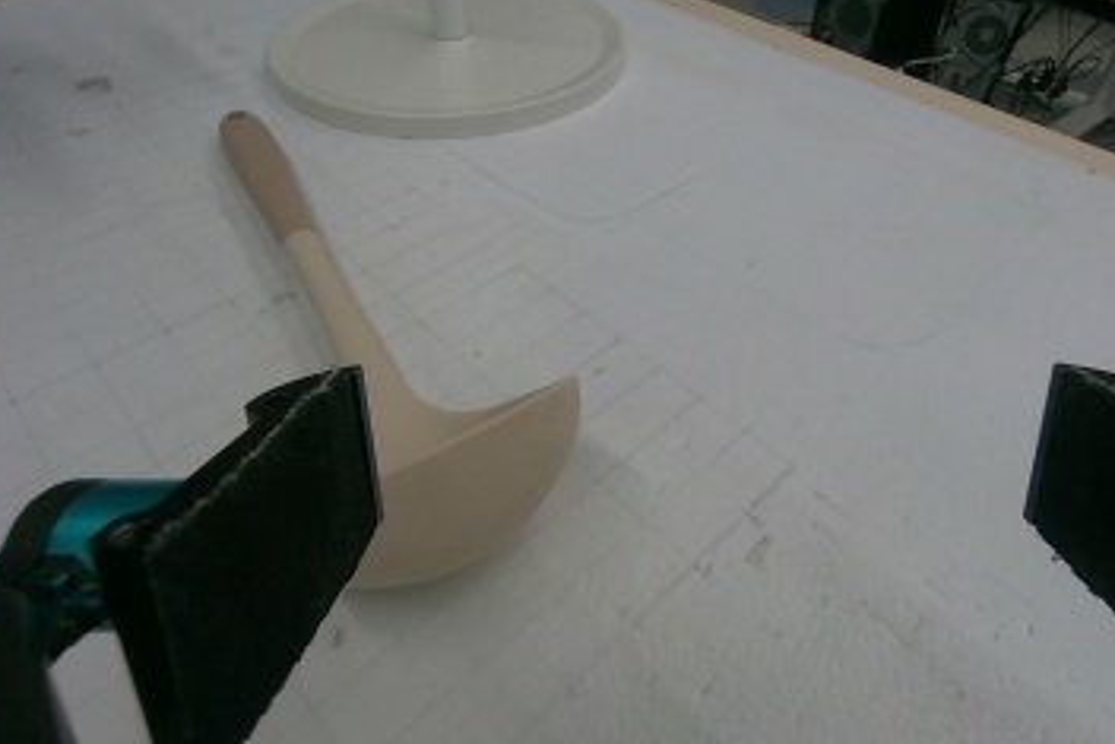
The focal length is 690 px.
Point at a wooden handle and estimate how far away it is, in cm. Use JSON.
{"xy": [254, 156], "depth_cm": 30.3}
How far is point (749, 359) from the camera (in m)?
0.246
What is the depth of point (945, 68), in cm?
159.6
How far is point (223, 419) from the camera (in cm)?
22.0
